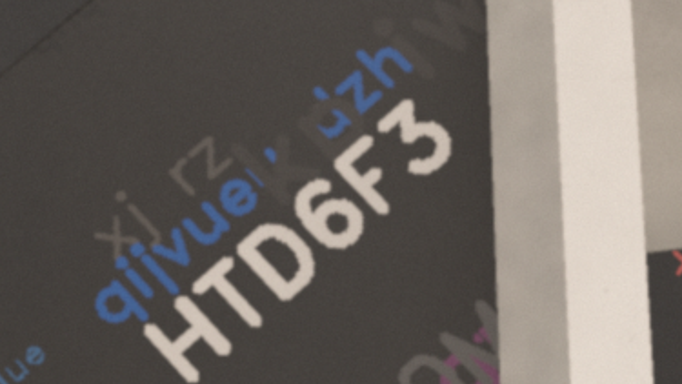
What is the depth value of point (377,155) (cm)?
54.9 centimeters.
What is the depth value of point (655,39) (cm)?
55.3 centimeters.
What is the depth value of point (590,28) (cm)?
32.2 centimeters.
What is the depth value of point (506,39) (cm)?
46.4 centimeters.
